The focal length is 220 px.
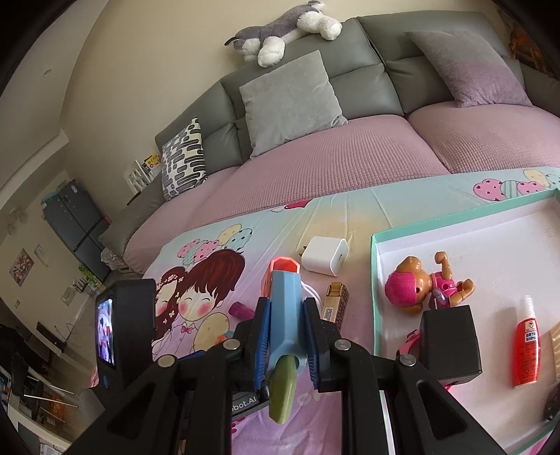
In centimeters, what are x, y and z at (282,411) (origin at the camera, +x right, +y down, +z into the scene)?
(0.0, 7.8, 8.0)

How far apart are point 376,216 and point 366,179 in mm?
137

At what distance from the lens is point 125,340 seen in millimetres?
86

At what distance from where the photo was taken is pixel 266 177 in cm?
58.4

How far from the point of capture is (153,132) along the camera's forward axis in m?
1.38

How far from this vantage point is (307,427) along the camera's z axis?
13.2 centimetres

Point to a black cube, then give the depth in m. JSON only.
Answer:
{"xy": [448, 340], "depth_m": 0.095}

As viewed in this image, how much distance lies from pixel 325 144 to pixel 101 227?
404.0 cm

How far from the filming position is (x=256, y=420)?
0.501 ft

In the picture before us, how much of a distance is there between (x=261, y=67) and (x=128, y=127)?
1.54 metres

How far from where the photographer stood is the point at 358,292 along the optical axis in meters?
0.21

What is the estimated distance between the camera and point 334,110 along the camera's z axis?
2.112 ft

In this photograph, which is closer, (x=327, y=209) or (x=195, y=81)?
(x=327, y=209)

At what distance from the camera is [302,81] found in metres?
0.64

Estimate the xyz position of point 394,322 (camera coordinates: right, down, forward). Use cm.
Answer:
(9.8, 6.6, 16.3)

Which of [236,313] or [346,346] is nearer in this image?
[346,346]

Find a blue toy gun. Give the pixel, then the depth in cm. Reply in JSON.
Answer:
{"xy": [285, 305], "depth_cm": 11.0}

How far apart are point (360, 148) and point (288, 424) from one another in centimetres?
53.1

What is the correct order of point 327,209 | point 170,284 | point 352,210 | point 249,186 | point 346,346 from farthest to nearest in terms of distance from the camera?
point 249,186 → point 170,284 → point 327,209 → point 352,210 → point 346,346

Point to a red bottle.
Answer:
[527,347]

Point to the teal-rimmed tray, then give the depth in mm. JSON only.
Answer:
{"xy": [374, 280], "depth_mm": 176}
